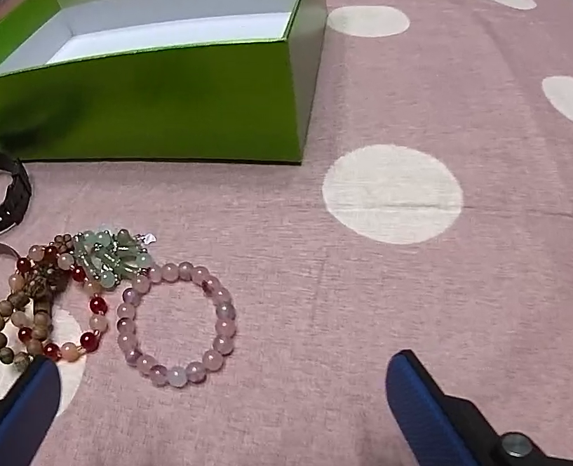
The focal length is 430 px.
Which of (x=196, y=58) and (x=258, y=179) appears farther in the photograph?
(x=258, y=179)

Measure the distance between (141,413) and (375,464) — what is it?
9.2 centimetres

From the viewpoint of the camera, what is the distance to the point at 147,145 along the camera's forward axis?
236 millimetres

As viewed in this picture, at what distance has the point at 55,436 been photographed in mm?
147

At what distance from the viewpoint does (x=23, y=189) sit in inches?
9.05

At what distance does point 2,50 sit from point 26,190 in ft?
0.577

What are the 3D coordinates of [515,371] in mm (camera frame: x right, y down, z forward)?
(94, 54, 151)

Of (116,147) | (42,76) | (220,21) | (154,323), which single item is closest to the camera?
(154,323)

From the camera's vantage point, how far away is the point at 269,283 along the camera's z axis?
7.39 inches

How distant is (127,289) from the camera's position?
7.26 inches

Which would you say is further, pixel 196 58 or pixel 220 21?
pixel 220 21

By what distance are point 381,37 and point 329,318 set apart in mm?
246

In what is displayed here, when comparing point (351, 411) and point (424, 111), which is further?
point (424, 111)

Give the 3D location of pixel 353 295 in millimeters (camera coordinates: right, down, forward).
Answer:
(29, 26, 181)

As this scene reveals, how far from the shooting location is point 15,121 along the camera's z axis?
0.230 m

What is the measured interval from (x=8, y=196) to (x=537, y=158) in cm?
31.2

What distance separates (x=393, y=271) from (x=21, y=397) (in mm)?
152

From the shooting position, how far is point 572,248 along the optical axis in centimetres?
18.3

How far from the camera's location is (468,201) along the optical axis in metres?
0.207

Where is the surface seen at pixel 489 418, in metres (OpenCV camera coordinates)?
(0.079, 0.069, 0.141)

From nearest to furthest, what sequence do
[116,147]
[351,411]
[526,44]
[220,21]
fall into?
[351,411] < [116,147] < [526,44] < [220,21]

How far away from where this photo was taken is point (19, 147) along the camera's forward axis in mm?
251

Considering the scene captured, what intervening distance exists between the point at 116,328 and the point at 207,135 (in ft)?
0.362
